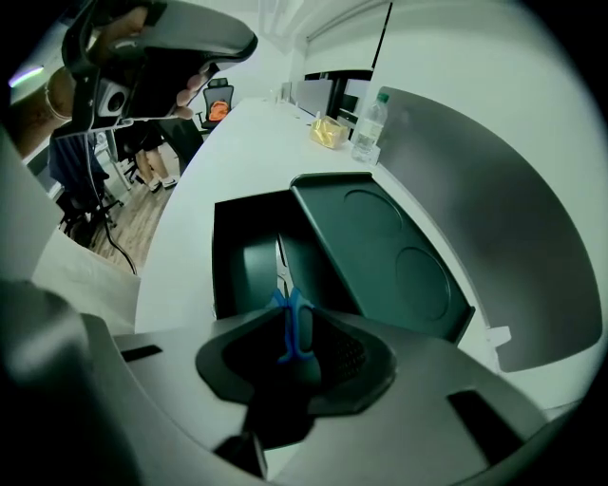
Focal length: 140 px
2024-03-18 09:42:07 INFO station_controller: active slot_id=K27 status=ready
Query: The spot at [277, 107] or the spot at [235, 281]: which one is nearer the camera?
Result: The spot at [235, 281], I think.
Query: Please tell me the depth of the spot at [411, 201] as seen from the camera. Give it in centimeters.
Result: The camera is 33.5cm from the spot at [411, 201].
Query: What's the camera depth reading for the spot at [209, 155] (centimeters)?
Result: It's about 34.0cm away.
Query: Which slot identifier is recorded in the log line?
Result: K27
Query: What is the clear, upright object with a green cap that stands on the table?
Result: A plastic bottle
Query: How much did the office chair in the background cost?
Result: The photo cannot show its price.
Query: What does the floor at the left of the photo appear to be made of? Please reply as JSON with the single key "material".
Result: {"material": "wood or wood-effect flooring"}
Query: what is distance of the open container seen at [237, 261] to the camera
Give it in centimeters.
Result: Around 17.9cm.
